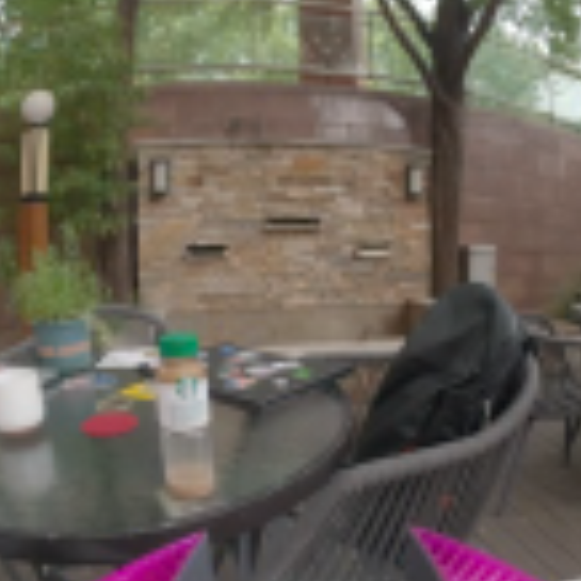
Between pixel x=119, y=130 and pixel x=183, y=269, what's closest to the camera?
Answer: Pixel x=119, y=130
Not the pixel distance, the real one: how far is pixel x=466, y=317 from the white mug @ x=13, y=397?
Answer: 2.5 ft
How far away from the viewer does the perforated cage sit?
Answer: Perforated cage not visible
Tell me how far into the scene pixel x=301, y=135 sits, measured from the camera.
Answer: 12.9 ft
